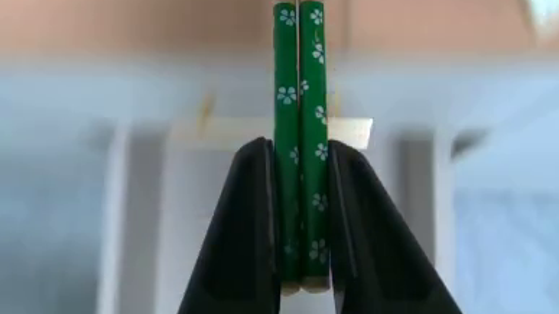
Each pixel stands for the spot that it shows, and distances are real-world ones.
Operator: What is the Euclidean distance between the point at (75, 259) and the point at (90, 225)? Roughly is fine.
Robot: ~8 centimetres.
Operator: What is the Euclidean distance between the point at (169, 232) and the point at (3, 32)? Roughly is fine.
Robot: ~40 centimetres.
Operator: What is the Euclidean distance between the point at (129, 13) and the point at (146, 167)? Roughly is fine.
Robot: ~33 centimetres.
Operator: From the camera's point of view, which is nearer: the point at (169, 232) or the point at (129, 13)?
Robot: The point at (129, 13).
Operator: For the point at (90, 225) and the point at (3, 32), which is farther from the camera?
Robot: The point at (90, 225).
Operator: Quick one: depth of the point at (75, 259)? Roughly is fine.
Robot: ~105 centimetres.
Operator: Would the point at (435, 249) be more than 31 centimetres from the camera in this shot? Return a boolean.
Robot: True
